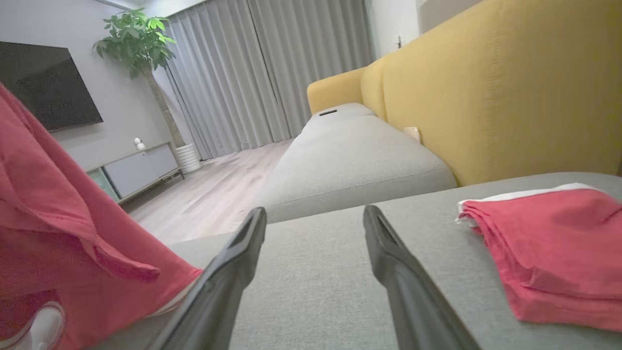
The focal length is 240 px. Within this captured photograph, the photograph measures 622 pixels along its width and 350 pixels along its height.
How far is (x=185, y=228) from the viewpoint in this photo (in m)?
1.54

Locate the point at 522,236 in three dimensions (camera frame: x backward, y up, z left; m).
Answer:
(-0.193, -0.051, -0.177)

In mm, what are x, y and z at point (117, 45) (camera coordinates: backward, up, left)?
(-2731, 1452, 2168)

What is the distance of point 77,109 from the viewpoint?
2.22 meters

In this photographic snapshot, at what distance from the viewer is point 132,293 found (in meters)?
0.24

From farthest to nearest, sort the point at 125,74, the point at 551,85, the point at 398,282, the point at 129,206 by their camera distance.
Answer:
the point at 125,74
the point at 129,206
the point at 551,85
the point at 398,282

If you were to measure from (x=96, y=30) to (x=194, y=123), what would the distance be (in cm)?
156.2

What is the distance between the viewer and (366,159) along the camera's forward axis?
0.70m

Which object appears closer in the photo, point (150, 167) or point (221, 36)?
point (150, 167)

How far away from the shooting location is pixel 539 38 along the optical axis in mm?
424

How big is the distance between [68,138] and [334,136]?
255.7 centimetres

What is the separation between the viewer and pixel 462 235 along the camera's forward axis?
0.28 meters

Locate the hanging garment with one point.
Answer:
[47,219]

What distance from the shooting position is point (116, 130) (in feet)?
8.78

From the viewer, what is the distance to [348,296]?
231mm

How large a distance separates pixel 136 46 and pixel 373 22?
277.7 cm

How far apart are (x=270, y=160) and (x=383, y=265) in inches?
107.67

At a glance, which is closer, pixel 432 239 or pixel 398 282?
pixel 398 282
